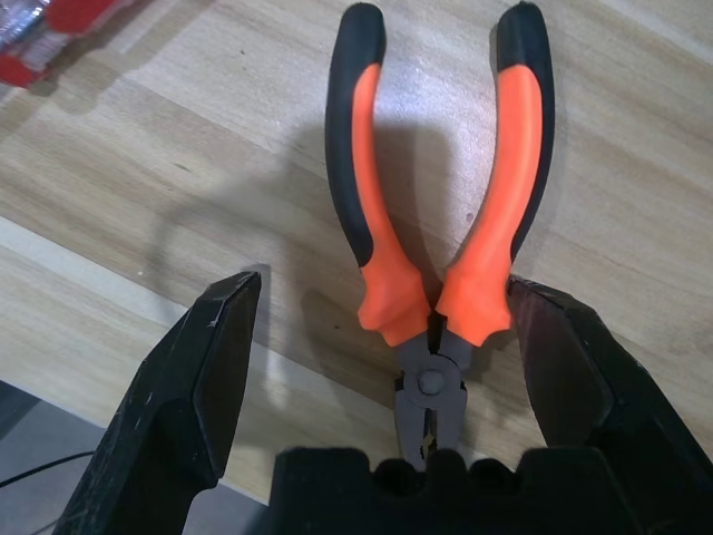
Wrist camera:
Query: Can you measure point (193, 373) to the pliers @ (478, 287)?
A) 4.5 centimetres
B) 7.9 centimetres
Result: B)
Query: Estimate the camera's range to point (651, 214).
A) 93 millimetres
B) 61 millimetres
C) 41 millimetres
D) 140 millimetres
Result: D)
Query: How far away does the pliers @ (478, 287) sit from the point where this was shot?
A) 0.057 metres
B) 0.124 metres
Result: B)
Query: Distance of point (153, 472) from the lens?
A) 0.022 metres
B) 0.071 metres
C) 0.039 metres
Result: B)
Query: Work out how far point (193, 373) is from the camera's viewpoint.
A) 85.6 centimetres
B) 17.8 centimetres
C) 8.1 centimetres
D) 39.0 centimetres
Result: C)
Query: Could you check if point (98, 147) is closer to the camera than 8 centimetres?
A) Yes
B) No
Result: B)
